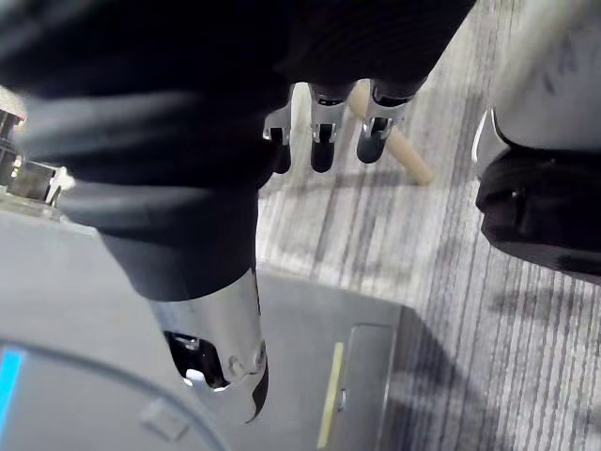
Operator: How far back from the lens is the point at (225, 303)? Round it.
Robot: Approx. 0.07 m
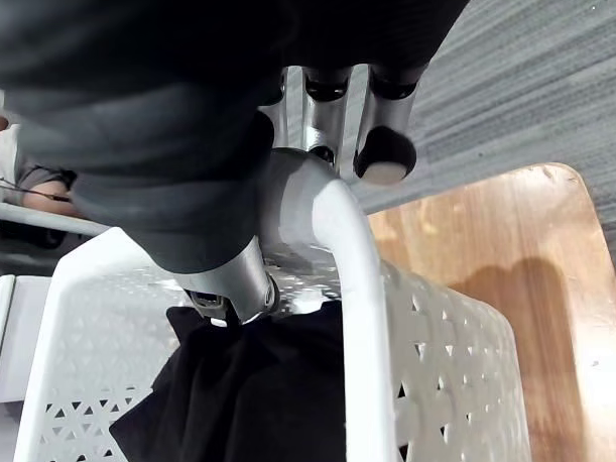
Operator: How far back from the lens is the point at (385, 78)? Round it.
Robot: Approx. 0.09 m
